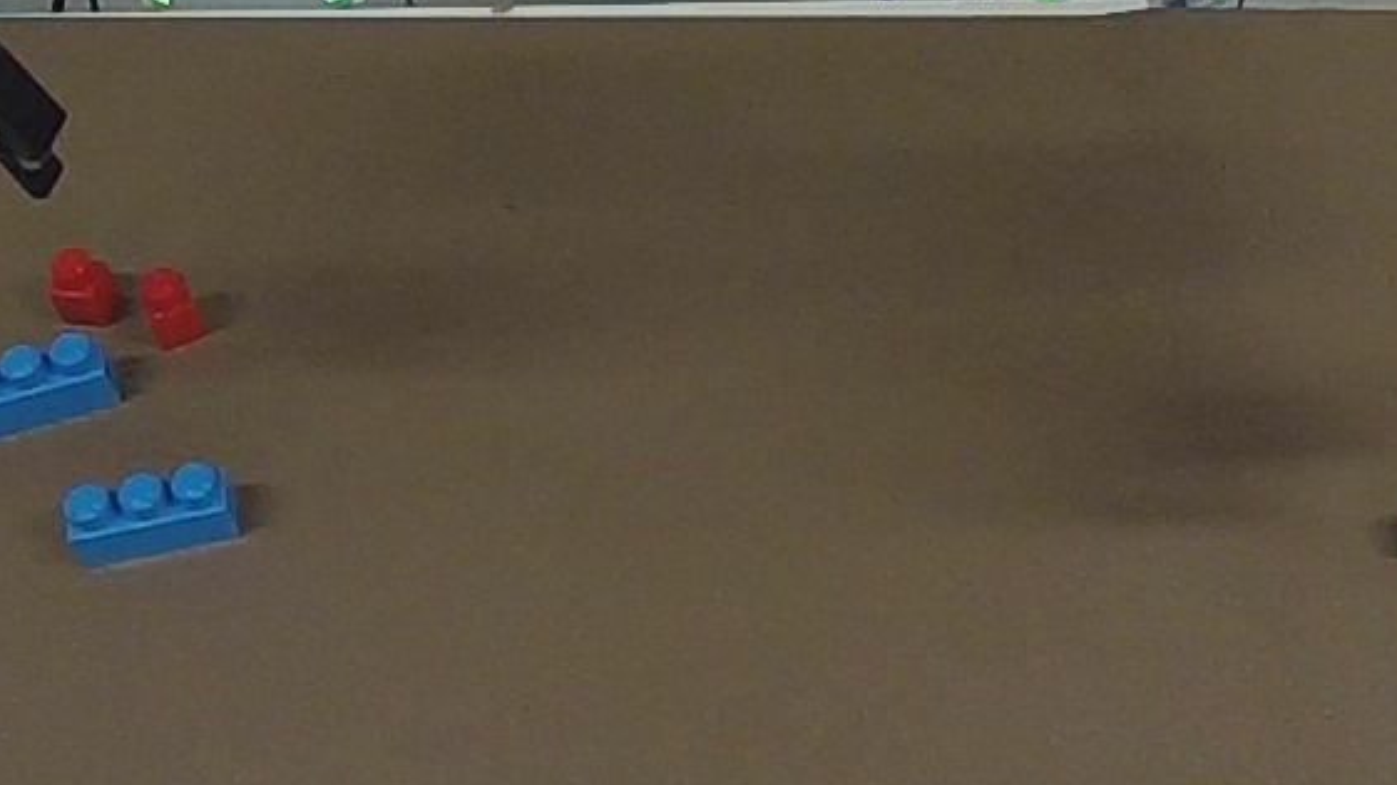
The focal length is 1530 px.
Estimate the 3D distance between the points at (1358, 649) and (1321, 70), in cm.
49.6
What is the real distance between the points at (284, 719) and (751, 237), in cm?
46.2
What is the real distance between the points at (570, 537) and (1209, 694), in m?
0.40
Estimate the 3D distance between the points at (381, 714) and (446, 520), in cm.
13.1
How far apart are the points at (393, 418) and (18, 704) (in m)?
0.28
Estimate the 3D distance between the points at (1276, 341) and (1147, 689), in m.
0.29
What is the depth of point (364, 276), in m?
1.09
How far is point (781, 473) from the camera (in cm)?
100.1
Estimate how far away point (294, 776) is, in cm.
88.0
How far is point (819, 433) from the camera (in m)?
1.02
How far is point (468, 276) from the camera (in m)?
1.09
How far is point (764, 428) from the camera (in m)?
1.02
